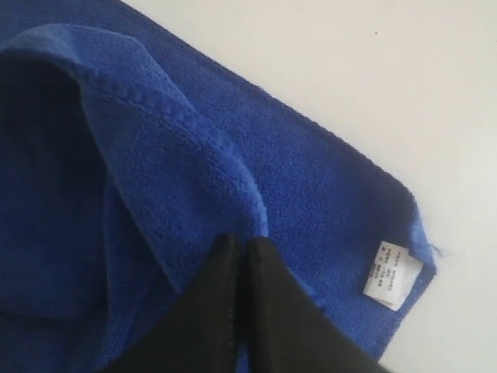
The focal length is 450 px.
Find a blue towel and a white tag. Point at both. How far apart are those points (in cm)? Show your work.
Blue towel: pixel (110, 148), depth ~ 13.8 cm
White tag: pixel (394, 271), depth ~ 19.6 cm
Offset across the image ~ 11.9 cm
Depth offset = 19.6 - 13.8 = 5.8 cm
Total distance = sqrt(offset across the image**2 + depth offset**2) = sqrt(11.9**2 + 5.8**2) = 13.2 cm
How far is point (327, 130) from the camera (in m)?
0.225
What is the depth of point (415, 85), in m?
0.233
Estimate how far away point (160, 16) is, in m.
0.244
